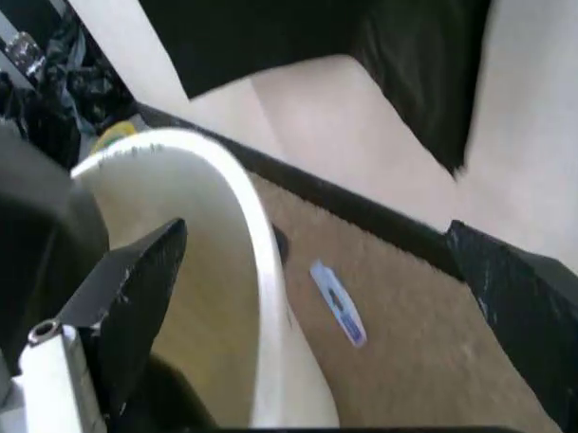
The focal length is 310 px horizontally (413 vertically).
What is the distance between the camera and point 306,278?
44.5 cm

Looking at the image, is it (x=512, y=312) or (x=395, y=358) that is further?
(x=395, y=358)

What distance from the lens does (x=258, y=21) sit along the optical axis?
249 millimetres

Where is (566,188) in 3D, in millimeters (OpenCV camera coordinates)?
(192, -15, 217)

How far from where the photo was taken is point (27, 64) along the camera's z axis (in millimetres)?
916

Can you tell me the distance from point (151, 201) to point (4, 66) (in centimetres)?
102.0

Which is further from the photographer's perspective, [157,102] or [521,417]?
[157,102]

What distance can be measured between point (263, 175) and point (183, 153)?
335mm

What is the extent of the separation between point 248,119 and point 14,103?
847mm

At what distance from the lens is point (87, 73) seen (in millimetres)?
836

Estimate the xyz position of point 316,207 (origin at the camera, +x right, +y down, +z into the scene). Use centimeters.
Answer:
(4.2, -1.0, 48.2)

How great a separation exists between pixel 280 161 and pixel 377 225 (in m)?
0.158

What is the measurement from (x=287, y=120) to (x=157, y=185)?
19.7cm

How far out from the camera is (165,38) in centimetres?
29.4

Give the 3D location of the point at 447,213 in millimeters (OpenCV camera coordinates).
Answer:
(159, -2, 313)

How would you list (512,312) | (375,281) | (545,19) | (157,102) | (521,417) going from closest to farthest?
(512,312), (545,19), (521,417), (375,281), (157,102)

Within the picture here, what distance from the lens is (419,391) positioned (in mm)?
339

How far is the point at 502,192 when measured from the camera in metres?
0.255

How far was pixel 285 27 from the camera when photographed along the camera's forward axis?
24.3 cm

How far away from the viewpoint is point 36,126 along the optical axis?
2.531 feet

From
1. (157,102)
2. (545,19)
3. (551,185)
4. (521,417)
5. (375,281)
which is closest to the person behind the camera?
(545,19)

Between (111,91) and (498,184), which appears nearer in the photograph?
(498,184)

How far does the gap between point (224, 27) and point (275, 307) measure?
210mm
